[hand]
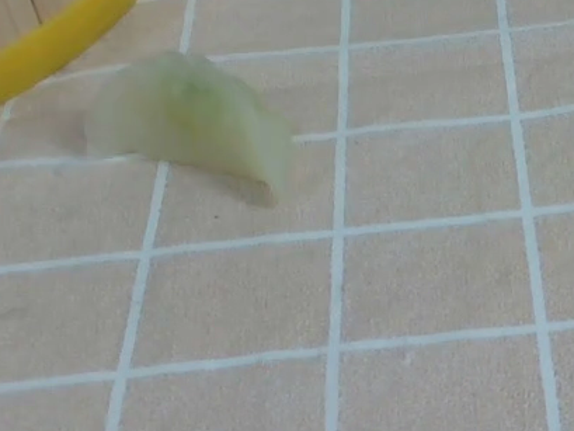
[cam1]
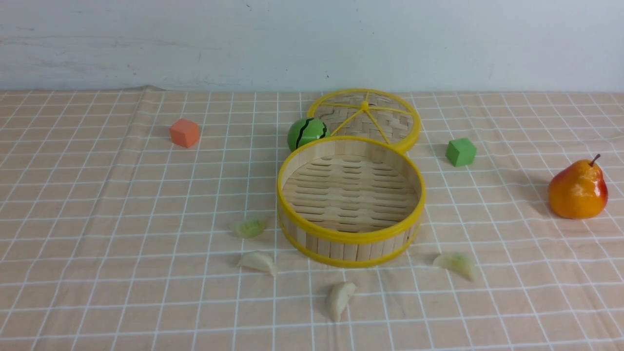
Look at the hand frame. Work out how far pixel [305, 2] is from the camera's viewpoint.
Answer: 15.9 inches
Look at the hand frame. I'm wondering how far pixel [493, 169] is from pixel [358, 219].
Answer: 1.5 inches
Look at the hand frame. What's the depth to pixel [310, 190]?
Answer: 13.3 inches
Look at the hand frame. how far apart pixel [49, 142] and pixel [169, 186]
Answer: 1.7 inches
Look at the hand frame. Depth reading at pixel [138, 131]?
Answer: 13.9 inches
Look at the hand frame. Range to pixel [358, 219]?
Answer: 12.8 inches
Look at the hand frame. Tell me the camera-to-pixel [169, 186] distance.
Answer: 13.8 inches
